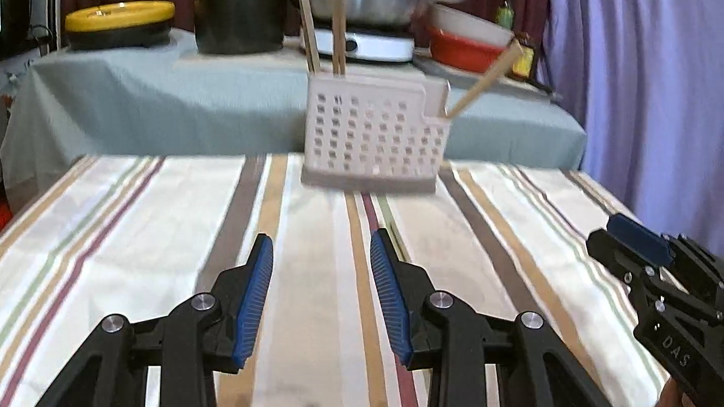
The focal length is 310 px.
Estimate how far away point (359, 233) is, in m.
0.330
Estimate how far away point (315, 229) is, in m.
0.331
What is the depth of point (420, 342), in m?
0.067
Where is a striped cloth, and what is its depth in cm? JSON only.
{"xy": [128, 236], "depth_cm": 28.2}
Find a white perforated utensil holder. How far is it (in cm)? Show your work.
Location: (377, 135)
Edge pixels: (305, 131), (447, 137)
Apparent size = sqrt((447 - 305)^2 + (137 - 131)^2) = 142 px
Actual size: about 18.0 cm
Distance = focal length * actual size / apparent size = 310 * 18.0 / 142 = 39.3 cm
